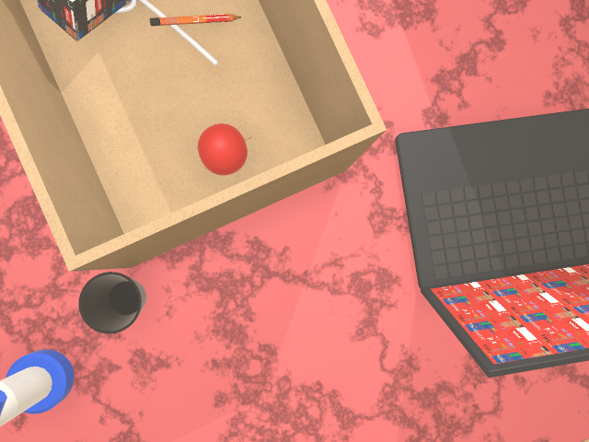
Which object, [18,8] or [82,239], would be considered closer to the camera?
[82,239]

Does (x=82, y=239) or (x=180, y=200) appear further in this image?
(x=180, y=200)

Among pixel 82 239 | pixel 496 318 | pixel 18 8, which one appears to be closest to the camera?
pixel 82 239

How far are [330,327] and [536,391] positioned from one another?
0.281 m

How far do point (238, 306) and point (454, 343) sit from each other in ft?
0.925

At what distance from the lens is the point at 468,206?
0.688m

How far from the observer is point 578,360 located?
0.511m

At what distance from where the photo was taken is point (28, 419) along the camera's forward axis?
0.642 meters

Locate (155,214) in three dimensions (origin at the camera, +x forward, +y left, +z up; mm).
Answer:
(668, 174, 9)

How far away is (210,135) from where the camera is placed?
2.042 ft

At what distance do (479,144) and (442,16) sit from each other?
18.3 cm

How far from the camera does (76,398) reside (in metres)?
0.648

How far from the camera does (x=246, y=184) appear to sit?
462mm

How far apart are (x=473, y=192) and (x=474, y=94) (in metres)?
0.136

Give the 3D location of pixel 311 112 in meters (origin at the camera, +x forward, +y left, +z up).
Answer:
(0.688, -0.022, 0.140)

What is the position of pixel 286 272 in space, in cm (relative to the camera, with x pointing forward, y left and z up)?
(67.8, 1.0, -6.5)

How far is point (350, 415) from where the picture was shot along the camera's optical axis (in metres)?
0.670

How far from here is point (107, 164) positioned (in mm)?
669

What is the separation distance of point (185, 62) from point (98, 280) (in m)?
0.296

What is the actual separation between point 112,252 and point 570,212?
0.573 meters

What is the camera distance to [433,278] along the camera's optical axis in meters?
0.679

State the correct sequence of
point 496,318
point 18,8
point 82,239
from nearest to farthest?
point 82,239 < point 496,318 < point 18,8
